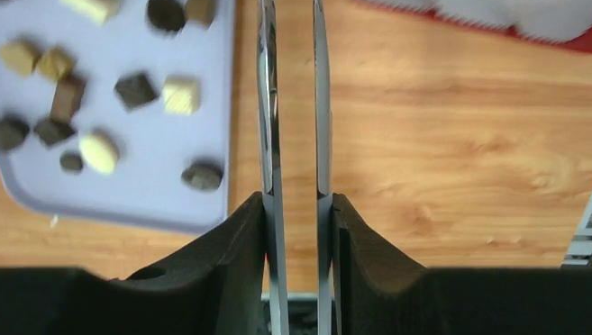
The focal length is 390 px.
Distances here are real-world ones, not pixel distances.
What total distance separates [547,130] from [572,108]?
0.084 feet

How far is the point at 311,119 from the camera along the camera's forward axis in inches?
13.27

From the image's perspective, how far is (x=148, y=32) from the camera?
1.001ft

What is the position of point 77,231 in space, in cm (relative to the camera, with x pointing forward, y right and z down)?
(44.3, -24.2, 7.1)

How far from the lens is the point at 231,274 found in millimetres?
80

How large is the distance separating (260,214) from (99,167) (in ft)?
0.971

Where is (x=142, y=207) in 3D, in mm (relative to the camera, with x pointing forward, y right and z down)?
(410, -157, 41)

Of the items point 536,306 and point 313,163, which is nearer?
point 536,306

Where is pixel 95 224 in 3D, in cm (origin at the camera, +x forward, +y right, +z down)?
(43.5, -21.7, 6.2)

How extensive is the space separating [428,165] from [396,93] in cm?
7.9

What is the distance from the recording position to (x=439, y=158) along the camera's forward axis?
0.348 m

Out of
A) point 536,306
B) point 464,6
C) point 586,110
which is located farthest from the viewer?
point 586,110

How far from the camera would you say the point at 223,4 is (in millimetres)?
286

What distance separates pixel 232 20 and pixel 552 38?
22.7 cm

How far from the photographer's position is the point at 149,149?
36.8cm

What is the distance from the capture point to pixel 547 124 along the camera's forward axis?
12.53 inches

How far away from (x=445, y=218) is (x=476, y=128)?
0.338 ft

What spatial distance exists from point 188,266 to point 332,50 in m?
0.254

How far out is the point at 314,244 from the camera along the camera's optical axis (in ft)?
1.381

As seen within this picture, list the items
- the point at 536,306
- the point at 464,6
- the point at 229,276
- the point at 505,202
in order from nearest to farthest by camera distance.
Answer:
the point at 536,306, the point at 229,276, the point at 464,6, the point at 505,202

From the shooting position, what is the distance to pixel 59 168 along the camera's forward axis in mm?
391

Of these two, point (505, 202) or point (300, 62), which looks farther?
point (505, 202)

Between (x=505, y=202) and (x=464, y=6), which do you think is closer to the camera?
(x=464, y=6)
